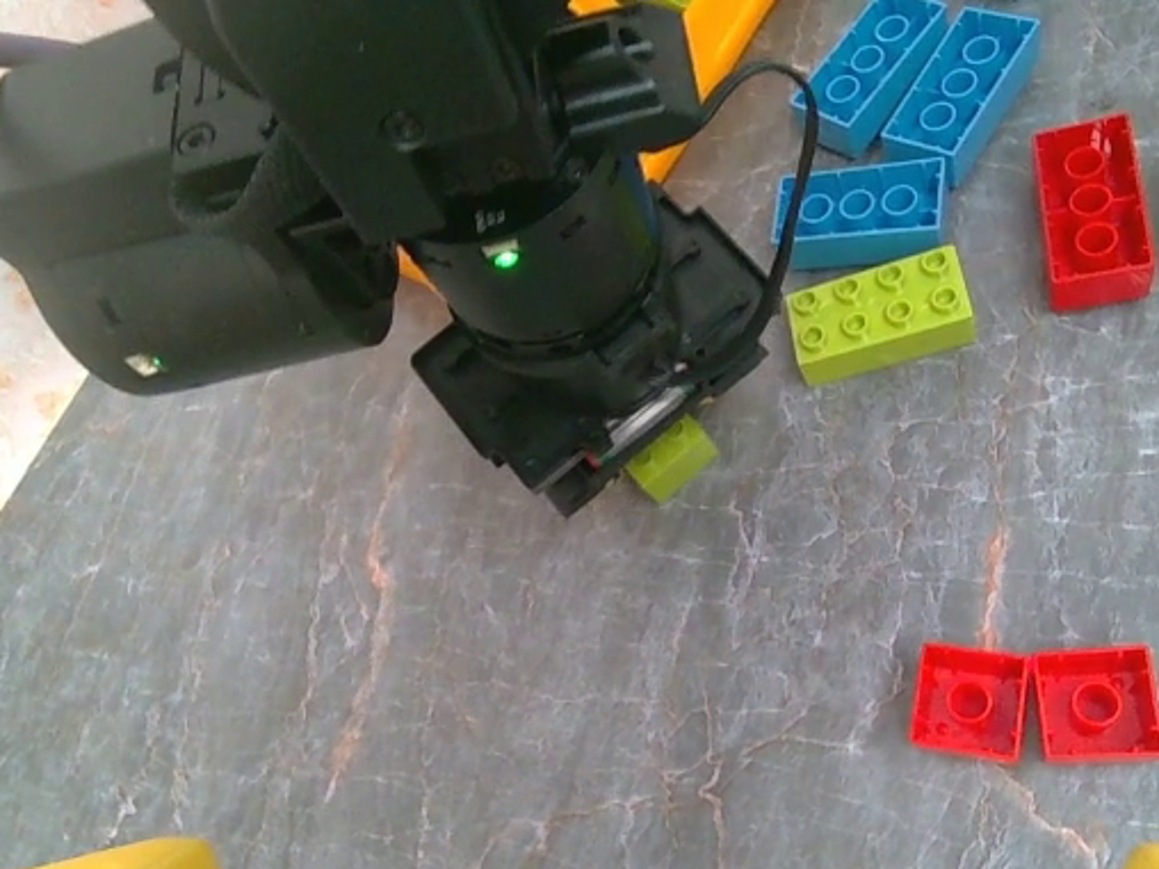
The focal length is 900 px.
> Compared with 4.6 cm, is the small red lego at (973, 689) narrower? Write 1 for yes and 0 for no.
1
> In the photo, does the green lego at (881, 318) lie right or left of the long red lego at (1089, 176)?
Left.
> What vertical direction in the picture is the small red lego at (973, 689) from the long red lego at (1089, 176), up or down?
Down.
> Would the robot find the green lego at (881, 318) narrow enough for its fingers, which open to 5.7 cm? Write 1 for yes and 0 for no.
1
